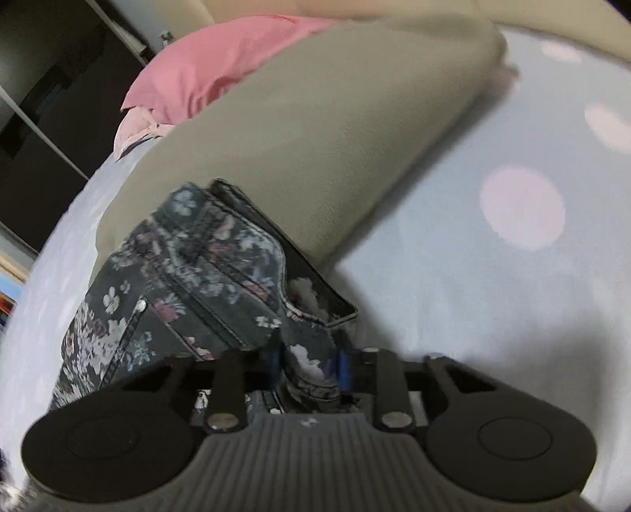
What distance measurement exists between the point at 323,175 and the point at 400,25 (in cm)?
24.2

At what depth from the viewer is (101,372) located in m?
0.154

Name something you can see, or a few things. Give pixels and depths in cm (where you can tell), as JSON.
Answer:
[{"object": "trousers", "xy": [189, 284]}, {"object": "olive pillow", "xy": [316, 138], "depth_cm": 18.6}, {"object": "pink pillow", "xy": [221, 67], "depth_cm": 41.7}]

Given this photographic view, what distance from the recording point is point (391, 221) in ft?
0.661

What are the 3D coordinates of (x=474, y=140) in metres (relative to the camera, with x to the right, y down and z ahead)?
(0.140, -0.104, 0.205)

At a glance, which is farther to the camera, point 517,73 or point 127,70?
point 127,70

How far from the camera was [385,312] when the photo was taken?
170 mm

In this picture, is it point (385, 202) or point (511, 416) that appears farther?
point (385, 202)

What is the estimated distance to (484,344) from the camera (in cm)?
13.3

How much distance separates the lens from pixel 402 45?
21.1cm

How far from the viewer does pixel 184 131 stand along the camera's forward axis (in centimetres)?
28.0

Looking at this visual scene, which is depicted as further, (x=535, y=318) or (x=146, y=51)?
(x=146, y=51)

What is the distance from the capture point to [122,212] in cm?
26.4

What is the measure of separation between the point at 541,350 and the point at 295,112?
0.757ft

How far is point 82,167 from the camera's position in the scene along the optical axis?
1.663 m

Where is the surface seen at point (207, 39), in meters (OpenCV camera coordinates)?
(-0.219, -0.475, 0.461)

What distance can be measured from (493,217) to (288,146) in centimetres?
14.8

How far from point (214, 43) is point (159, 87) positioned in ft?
0.478
